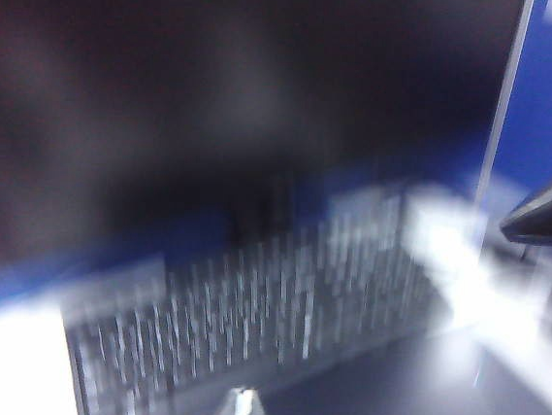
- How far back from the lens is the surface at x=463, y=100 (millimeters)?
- 534 mm
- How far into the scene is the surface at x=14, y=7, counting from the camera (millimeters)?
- 309 mm
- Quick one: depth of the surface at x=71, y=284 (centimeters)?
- 57.4 cm
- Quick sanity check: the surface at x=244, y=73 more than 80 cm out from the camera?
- no
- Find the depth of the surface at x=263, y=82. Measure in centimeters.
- 41.5 cm
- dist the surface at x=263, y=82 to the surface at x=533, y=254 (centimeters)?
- 46.5 cm
